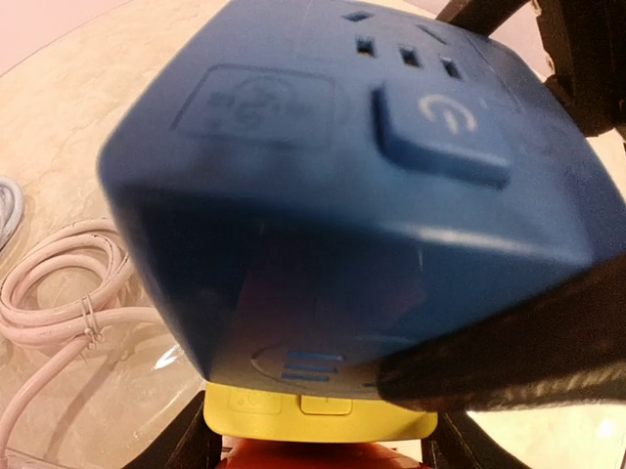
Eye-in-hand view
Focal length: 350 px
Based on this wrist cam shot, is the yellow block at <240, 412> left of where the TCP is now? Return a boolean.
True
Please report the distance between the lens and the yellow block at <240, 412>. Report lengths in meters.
0.074
